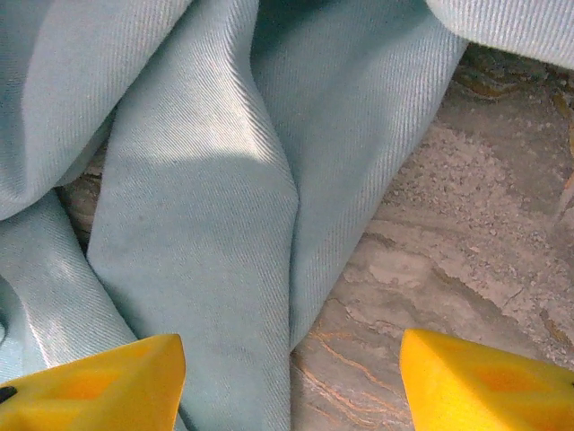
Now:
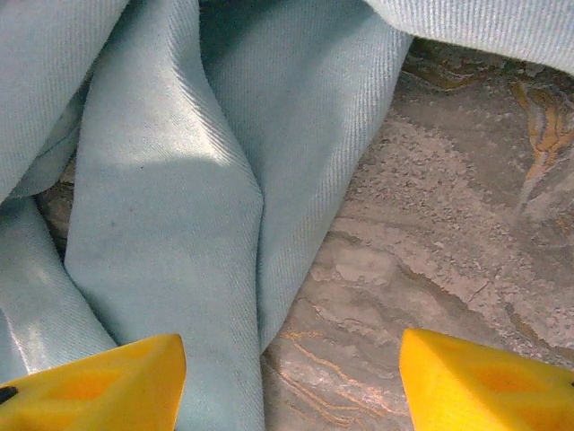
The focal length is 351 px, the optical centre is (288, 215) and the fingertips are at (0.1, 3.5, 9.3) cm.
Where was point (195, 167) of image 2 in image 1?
[232, 163]
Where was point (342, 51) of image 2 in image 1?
[392, 54]
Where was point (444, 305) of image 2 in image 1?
[478, 310]
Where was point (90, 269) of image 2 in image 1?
[114, 263]
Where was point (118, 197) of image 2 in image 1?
[148, 191]
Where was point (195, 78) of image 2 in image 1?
[245, 73]
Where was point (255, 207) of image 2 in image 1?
[290, 206]
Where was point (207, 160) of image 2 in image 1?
[246, 156]
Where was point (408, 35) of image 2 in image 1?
[464, 40]
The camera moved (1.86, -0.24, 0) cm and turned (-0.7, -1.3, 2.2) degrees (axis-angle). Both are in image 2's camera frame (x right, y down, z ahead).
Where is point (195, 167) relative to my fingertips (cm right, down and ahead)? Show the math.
In image 1: (232, 163)
Lens distortion: small
Corrected for the turn = (232, 163) rotated by (0.7, 1.3, -2.2) degrees = (238, 161)
Parallax in x = 238 - 195 = 43 px
Pixels from centre = 238 - 288 = -50 px
Depth = (focal length * move right - pixels from centre * move ahead) / parallax = (351 * 1.86 - (-50) * 0) / 43 = (652.86 - 0) / 43 = 652.86 / 43 = 15.2 cm
Right of the camera = (x - centre x) * depth / focal length = (195 - 288) * 15.2 / 351 = -4.0 cm
Down from the camera = (y - centre y) * depth / focal length = (167 - 215) * 15.2 / 351 = -2.1 cm
Offset = (right, down, depth) - fingertips = (-4.0, -2.1, 15.2) - (0.1, 3.5, 9.3) = (-4.1, -5.6, 5.9) cm
Between the fingers? no
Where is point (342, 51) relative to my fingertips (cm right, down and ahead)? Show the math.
In image 1: (392, 54)
Lens distortion: small
Corrected for the turn = (392, 54) rotated by (0.7, 1.3, -2.2) degrees = (395, 44)
Parallax in x = 395 - 342 = 53 px
Pixels from centre = 395 - 288 = 107 px
Depth = (focal length * move right - pixels from centre * move ahead) / parallax = (351 * 1.86 - 107 * 0) / 53 = (652.86 - 0) / 53 = 652.86 / 53 = 12.3 cm
Right of the camera = (x - centre x) * depth / focal length = (342 - 288) * 12.3 / 351 = 1.9 cm
Down from the camera = (y - centre y) * depth / focal length = (51 - 215) * 12.3 / 351 = -5.7 cm
Offset = (right, down, depth) - fingertips = (1.9, -5.7, 12.3) - (0.1, 3.5, 9.3) = (1.8, -9.2, 3.0) cm
Between the fingers? no
